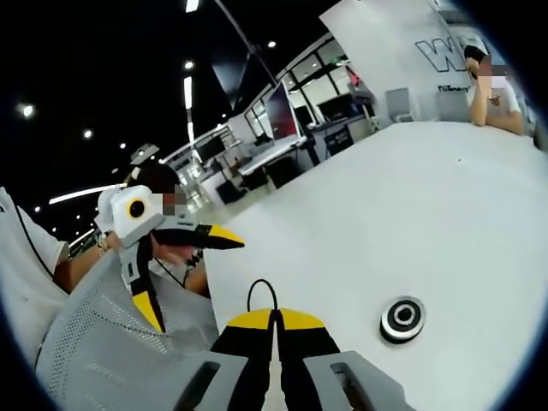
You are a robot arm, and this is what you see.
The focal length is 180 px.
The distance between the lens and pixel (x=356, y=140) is 2.0 meters.
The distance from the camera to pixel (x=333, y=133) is 1.9 meters.
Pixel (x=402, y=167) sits 0.3 meters from the camera.
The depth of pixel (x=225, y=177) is 3.6 meters.
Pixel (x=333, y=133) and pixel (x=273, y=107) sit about 1.4 meters from each other.
